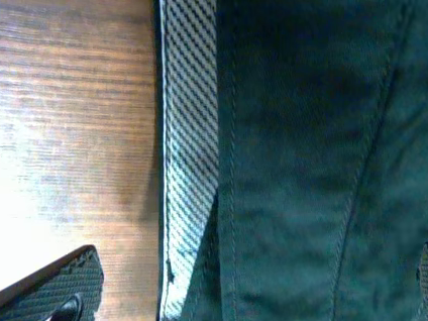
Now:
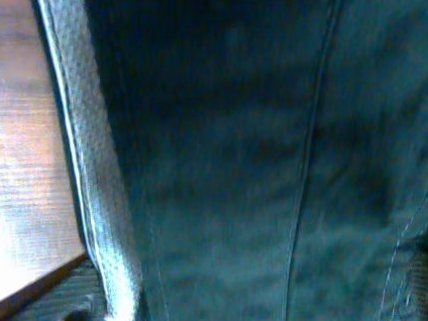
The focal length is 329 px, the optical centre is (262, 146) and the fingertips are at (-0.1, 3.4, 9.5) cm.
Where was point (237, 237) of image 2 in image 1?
[307, 173]
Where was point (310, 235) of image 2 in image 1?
[374, 185]
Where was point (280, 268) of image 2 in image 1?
[340, 215]
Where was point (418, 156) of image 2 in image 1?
out of view
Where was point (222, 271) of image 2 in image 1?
[287, 209]
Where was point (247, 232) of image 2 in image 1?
[317, 170]
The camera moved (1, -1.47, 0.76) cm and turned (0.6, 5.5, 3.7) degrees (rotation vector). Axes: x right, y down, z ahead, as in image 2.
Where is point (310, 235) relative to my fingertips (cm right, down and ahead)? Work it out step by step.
Match in image 1: (374, 185)
Lens distortion: small
Corrected for the turn = (374, 185) rotated by (-0.6, -5.5, -3.7) degrees = (342, 181)
Parallax in y = 181 - 235 = -54 px
Pixels from centre = 181 - 146 = 35 px
Depth = (focal length * move down - pixels from centre * move ahead) / parallax = (329 * (-1.47) - 35 * 0.76) / (-54) = (-483.63 - 26.6) / (-54) = -510.23 / (-54) = 9.4 cm
Right of the camera = (x - centre x) * depth / focal length = (310 - 262) * 9.4 / 329 = 1.4 cm
Down from the camera = (y - centre y) * depth / focal length = (235 - 146) * 9.4 / 329 = 2.5 cm
From the fingertips = (right, down, depth) - fingertips = (1.4, 2.5, 9.4) - (-0.1, 3.4, 9.5) = (1.5, -0.9, -0.1) cm
Would closing now pinch that exact spot? yes
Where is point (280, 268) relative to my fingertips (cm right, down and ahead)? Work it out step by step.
Match in image 1: (340, 215)
Lens distortion: small
Corrected for the turn = (340, 215) rotated by (-0.6, -5.5, -3.7) degrees = (312, 213)
Parallax in y = 213 - 268 = -55 px
Pixels from centre = 213 - 146 = 67 px
Depth = (focal length * move down - pixels from centre * move ahead) / parallax = (329 * (-1.47) - 67 * 0.76) / (-55) = (-483.63 - 50.92) / (-55) = -534.55 / (-55) = 9.7 cm
Right of the camera = (x - centre x) * depth / focal length = (280 - 262) * 9.7 / 329 = 0.5 cm
Down from the camera = (y - centre y) * depth / focal length = (268 - 146) * 9.7 / 329 = 3.6 cm
From the fingertips = (right, down, depth) - fingertips = (0.5, 3.6, 9.7) - (-0.1, 3.4, 9.5) = (0.6, 0.2, 0.2) cm
Would closing now pinch that exact spot? yes
